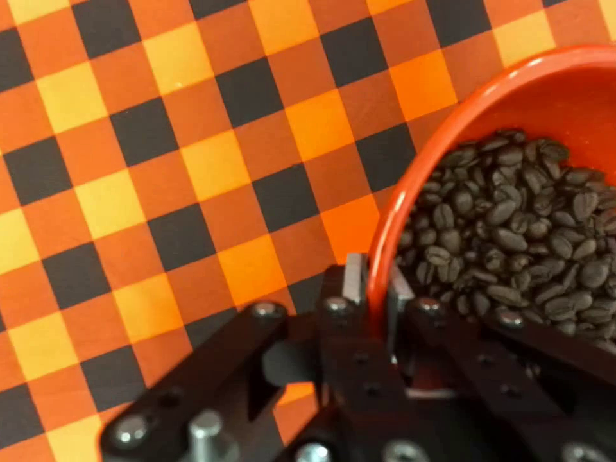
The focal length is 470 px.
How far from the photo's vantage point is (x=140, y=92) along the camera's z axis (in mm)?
327

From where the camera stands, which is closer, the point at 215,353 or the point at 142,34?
the point at 215,353

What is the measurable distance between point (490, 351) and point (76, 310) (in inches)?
12.15

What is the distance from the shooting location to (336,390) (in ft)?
0.285

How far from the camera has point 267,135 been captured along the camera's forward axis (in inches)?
13.26

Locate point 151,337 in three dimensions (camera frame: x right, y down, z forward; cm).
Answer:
(-11.4, 7.8, 33.6)

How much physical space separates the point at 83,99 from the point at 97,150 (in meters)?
0.037

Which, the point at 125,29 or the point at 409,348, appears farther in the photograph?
the point at 125,29

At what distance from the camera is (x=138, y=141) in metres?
0.328

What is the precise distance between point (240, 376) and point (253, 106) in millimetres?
263

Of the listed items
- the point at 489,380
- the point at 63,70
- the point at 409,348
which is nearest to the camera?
the point at 489,380

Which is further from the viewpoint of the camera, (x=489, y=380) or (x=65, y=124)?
(x=65, y=124)

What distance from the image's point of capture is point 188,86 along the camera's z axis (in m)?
0.330

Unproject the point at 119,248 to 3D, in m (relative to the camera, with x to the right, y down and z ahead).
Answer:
(-0.136, 0.012, 0.330)

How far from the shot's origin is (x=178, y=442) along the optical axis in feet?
0.265

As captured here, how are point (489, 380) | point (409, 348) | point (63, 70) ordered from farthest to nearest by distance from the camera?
point (63, 70), point (409, 348), point (489, 380)

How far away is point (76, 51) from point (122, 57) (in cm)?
3.2

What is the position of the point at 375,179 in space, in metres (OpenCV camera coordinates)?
(0.048, -0.037, 0.346)

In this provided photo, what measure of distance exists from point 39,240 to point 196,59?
6.73 inches

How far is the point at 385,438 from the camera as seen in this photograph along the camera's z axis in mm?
74

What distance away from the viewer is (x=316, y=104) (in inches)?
13.38

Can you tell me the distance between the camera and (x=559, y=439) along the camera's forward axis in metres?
0.075

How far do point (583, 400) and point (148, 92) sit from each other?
312mm
